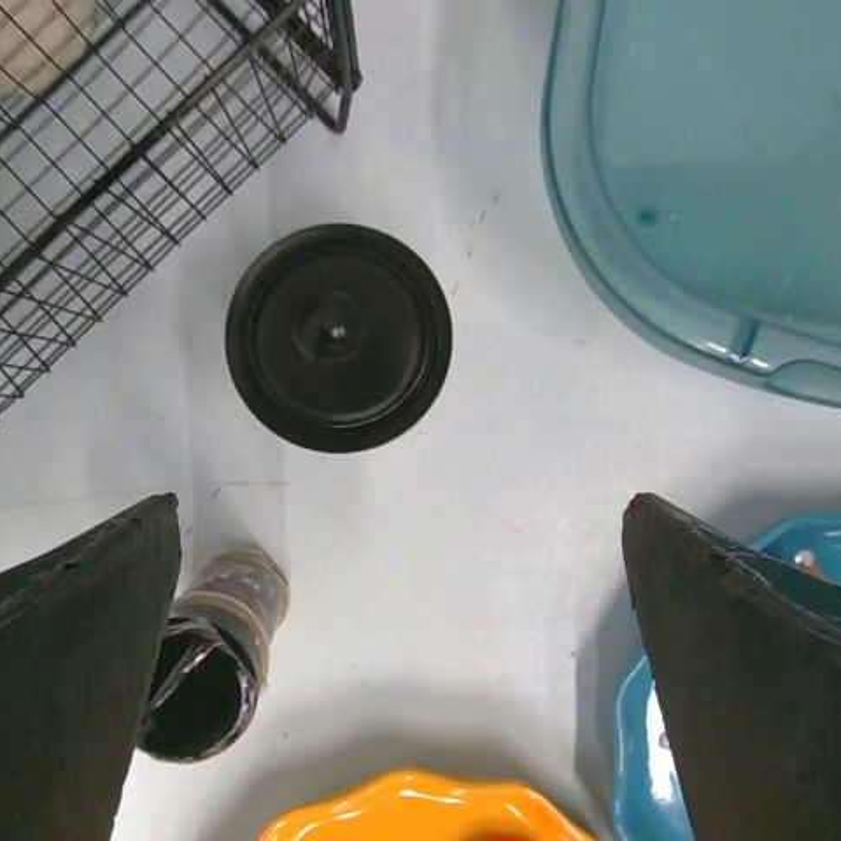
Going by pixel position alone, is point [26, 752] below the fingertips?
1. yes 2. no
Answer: 1
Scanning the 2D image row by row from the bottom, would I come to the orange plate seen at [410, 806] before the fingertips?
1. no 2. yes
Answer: 2
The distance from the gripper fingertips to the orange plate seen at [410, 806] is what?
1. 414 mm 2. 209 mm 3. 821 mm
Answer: 2
